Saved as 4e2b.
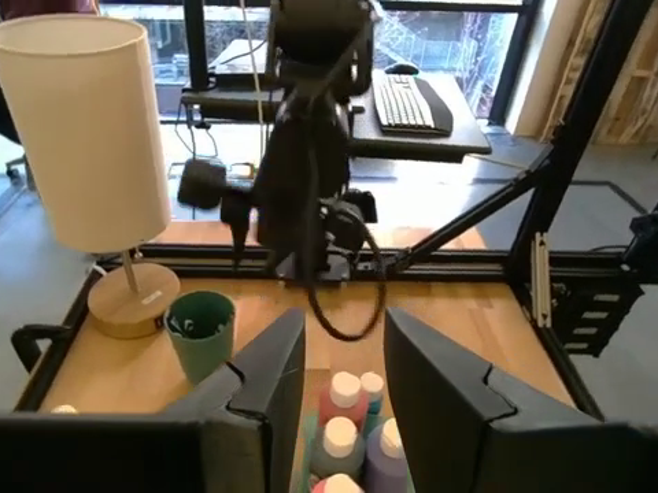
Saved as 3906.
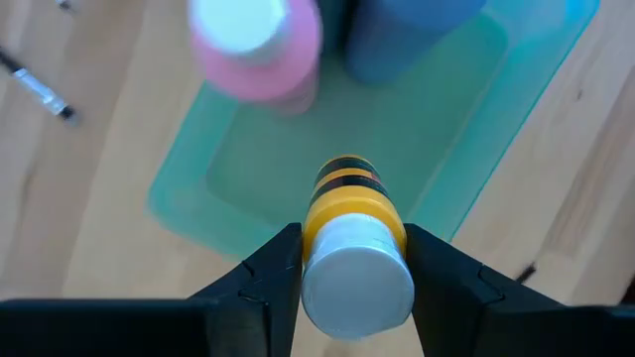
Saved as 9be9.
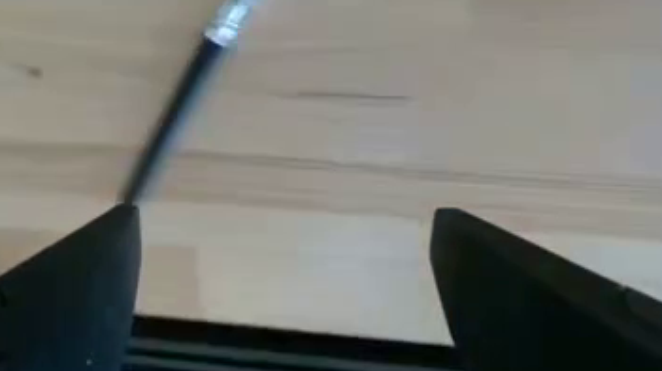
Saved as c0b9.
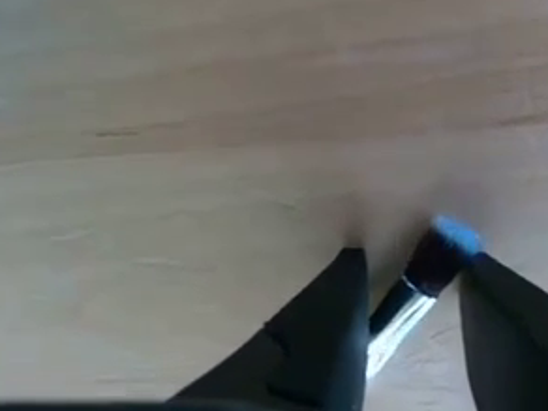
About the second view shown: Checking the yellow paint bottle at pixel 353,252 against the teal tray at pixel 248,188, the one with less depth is the yellow paint bottle.
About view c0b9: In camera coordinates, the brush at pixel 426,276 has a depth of 10 centimeters.
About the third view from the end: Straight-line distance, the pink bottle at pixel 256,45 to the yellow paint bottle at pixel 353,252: 7 centimeters.
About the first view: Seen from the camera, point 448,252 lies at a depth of 84 centimeters.
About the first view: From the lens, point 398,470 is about 38 centimeters away.
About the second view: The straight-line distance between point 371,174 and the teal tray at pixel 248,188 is 16 centimeters.
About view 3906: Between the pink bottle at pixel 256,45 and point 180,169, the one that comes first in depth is the pink bottle at pixel 256,45.
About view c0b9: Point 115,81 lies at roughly 9 centimeters from the camera.
